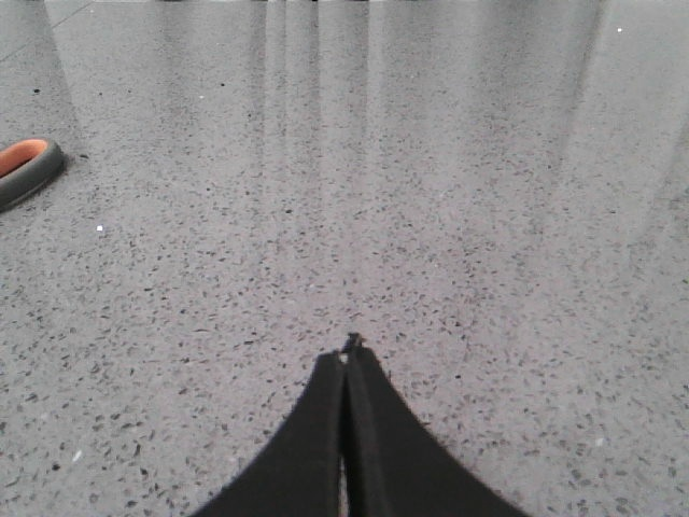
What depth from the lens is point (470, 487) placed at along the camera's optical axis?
0.216ft

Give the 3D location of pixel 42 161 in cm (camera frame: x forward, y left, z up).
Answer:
(26.5, 15.3, 4.3)

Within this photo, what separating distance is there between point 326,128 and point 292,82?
8.4 centimetres

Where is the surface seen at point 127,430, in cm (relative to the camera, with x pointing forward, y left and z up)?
(15.4, 6.4, -5.3)

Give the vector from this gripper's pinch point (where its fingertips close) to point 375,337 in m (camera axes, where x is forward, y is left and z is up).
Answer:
(0.067, -0.009, 0.000)

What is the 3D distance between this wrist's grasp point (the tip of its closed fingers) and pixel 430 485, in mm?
52

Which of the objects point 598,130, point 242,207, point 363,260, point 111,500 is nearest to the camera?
point 111,500

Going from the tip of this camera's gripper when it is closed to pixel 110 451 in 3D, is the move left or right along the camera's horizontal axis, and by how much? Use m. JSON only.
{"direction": "left", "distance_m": 0.067}

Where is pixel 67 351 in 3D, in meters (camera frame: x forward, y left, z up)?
(0.178, 0.094, -0.035)

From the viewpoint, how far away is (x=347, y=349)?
18.0 centimetres

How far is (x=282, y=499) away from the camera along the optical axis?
6.4cm

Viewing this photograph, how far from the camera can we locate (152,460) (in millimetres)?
146

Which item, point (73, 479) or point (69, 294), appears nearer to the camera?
point (73, 479)

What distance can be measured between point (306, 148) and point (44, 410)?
18.9 centimetres

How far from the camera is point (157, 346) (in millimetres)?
180

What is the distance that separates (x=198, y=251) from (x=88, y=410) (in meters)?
0.08

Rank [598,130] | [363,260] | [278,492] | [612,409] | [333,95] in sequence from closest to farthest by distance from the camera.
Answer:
[278,492] → [612,409] → [363,260] → [598,130] → [333,95]

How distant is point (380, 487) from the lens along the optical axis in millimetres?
66

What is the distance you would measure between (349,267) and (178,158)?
132mm

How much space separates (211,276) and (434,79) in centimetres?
25.7

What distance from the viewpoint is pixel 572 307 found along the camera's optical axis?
0.647ft

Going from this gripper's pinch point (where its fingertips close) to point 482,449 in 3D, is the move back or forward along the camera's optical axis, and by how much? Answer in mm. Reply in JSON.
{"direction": "forward", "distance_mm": 33}

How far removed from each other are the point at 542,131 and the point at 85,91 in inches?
12.04

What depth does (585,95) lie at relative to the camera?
369mm

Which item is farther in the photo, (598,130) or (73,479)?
(598,130)

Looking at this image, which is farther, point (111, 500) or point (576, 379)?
point (576, 379)

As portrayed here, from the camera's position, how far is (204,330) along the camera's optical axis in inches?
7.33
